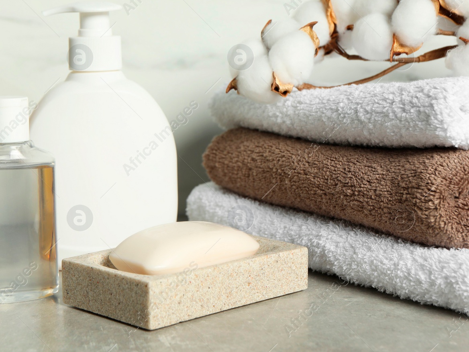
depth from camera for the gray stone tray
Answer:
Around 47.4 centimeters
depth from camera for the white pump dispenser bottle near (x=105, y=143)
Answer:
Around 56.5 centimeters
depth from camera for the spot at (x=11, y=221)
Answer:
Around 52.3 centimeters
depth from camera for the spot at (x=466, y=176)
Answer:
Around 49.5 centimeters
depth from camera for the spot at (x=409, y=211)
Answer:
Around 50.2 centimeters
